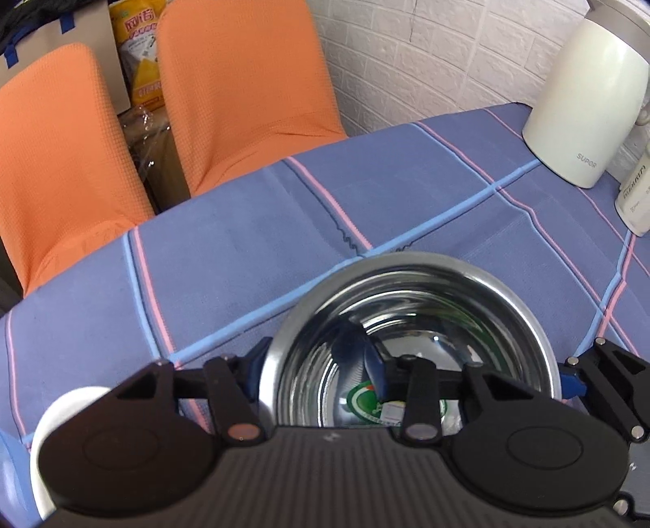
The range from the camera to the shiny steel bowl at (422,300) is 0.148 m.
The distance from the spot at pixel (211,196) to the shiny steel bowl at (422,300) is 0.173 m.
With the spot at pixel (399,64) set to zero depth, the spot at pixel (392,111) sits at 0.106 m.
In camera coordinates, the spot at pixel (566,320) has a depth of 0.181 m.
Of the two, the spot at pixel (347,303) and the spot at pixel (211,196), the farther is the spot at pixel (211,196).
